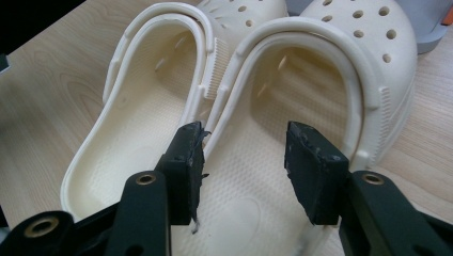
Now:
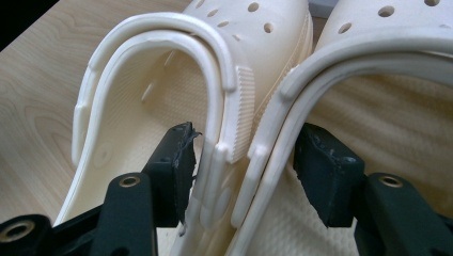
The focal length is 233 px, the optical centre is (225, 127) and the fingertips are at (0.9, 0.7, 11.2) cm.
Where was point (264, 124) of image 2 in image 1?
[227, 72]
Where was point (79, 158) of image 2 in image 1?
[106, 99]
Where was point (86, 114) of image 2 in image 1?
[117, 67]
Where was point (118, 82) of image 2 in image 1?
[141, 47]
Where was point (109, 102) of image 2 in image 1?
[133, 61]
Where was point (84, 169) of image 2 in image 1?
[110, 105]
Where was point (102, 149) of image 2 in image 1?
[123, 95]
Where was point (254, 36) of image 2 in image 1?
[237, 27]
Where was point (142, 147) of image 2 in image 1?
[151, 103]
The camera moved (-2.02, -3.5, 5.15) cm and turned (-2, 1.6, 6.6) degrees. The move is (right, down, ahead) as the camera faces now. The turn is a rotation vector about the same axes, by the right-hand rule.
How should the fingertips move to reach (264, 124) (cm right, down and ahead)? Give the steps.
Same point in image 1: (227, 72)
Lens distortion: small
Corrected for the turn = (227, 72) rotated by (2, -1.6, -6.6) degrees = (214, 64)
Parallax in y = 64 - 124 = -60 px
Pixels from centre = 64 - 127 = -63 px
Depth = (focal length * move down - pixels from centre * move ahead) / parallax = (233 * (-3.5) - (-63) * 5.15) / (-60) = (-815.5 - (-324.45)) / (-60) = -491.05 / (-60) = 8.2 cm
Right of the camera = (x - centre x) * depth / focal length = (264 - 225) * 8.2 / 233 = 1.4 cm
Down from the camera = (y - centre y) * depth / focal length = (124 - 127) * 8.2 / 233 = -0.1 cm
Offset = (right, down, depth) - fingertips = (1.4, -0.1, 8.2) - (0.9, 0.7, 11.2) = (0.5, -0.8, -3.0) cm
Between the fingers? maybe
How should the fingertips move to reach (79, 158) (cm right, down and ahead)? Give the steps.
Same point in image 1: (106, 99)
Lens distortion: small
Corrected for the turn = (106, 99) rotated by (2, -1.6, -6.6) degrees = (94, 105)
Parallax in y = 105 - 158 = -53 px
Pixels from centre = 105 - 127 = -22 px
Depth = (focal length * move down - pixels from centre * move ahead) / parallax = (233 * (-3.5) - (-22) * 5.15) / (-53) = (-815.5 - (-113.3)) / (-53) = -702.2 / (-53) = 13.2 cm
Right of the camera = (x - centre x) * depth / focal length = (79 - 225) * 13.2 / 233 = -8.3 cm
Down from the camera = (y - centre y) * depth / focal length = (158 - 127) * 13.2 / 233 = 1.8 cm
Offset = (right, down, depth) - fingertips = (-8.3, 1.8, 13.2) - (0.9, 0.7, 11.2) = (-9.2, 1.1, 2.0) cm
Between the fingers? no
